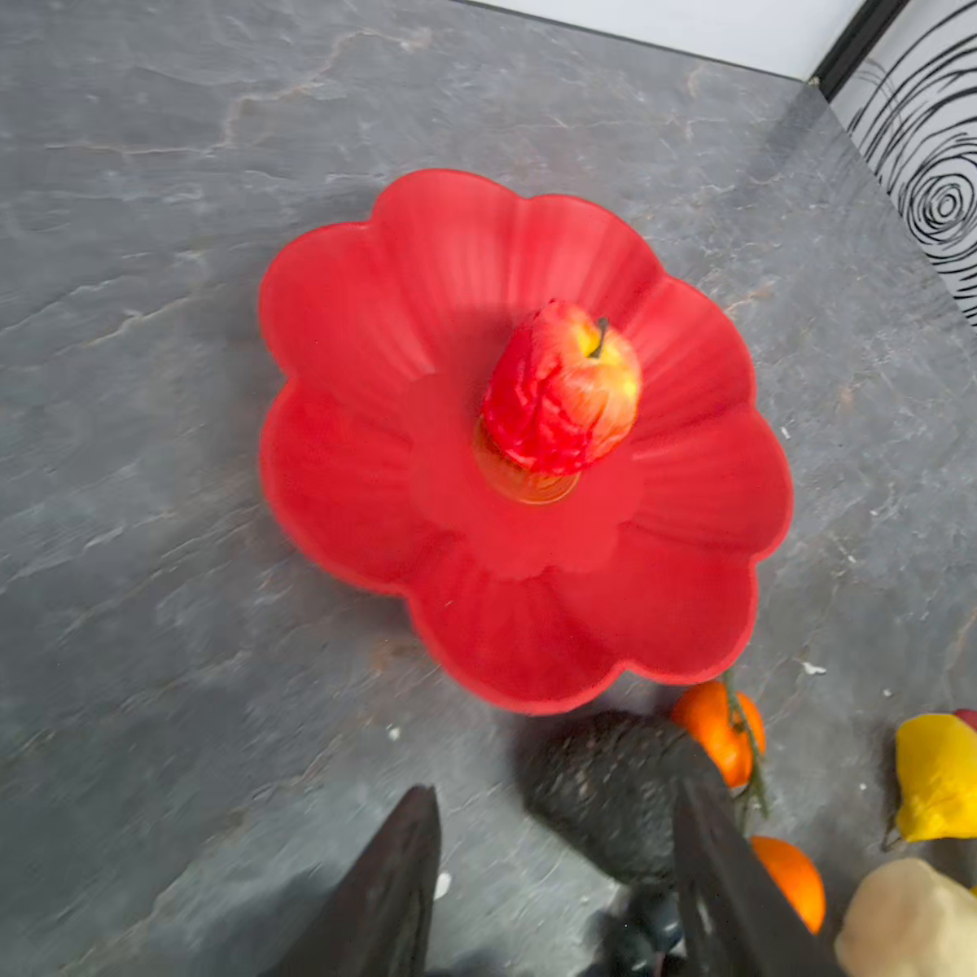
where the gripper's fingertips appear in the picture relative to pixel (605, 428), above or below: below
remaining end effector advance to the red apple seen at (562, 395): 16.6 cm
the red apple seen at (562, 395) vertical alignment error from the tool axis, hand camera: up by 1.9 cm
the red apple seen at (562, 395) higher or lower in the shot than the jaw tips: higher
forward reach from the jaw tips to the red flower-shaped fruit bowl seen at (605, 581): 16.2 cm
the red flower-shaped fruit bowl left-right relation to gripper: right
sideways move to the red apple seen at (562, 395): right by 0.4 cm
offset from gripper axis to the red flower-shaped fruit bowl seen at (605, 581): right by 2.5 cm, down by 6.8 cm
